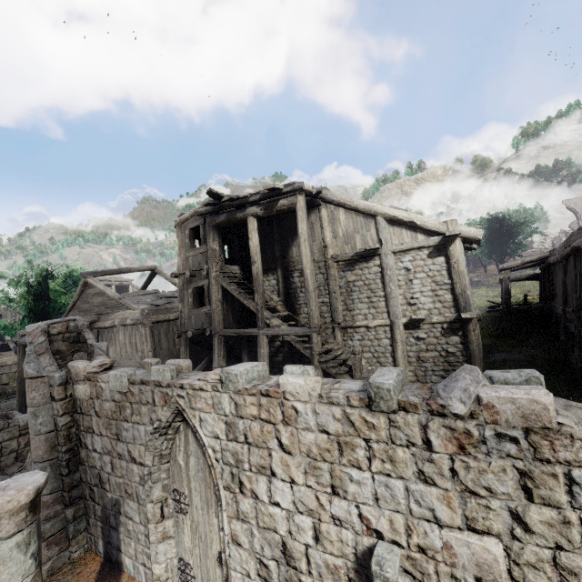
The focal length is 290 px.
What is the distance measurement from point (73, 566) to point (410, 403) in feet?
28.9

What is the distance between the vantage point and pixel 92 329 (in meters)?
18.7

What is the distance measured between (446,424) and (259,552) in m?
3.66

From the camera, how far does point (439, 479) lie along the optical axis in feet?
11.1

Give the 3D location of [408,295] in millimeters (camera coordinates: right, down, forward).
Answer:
(4584, 159, 11328)

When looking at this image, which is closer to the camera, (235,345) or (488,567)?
(488,567)

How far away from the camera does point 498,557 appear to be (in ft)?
10.1

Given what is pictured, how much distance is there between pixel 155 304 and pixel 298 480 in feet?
51.3

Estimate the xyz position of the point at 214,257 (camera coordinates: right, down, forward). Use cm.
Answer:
(-343, -148, 1298)

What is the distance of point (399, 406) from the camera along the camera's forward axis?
11.9ft

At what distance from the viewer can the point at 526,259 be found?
1680 centimetres

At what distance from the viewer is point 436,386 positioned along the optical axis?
146 inches

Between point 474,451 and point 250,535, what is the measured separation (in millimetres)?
3724

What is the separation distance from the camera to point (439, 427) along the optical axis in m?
3.38

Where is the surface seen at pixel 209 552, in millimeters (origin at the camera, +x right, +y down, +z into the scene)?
(-1522, 4889, 5441)

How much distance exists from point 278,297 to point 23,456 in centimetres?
1122

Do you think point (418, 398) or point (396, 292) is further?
point (396, 292)

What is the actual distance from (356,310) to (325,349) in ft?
8.05

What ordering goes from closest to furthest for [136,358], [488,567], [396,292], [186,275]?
[488,567], [396,292], [186,275], [136,358]

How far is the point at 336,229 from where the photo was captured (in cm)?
1273

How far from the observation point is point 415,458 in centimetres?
352

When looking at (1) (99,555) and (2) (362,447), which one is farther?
(1) (99,555)

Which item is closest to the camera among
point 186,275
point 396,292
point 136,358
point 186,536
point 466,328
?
point 186,536
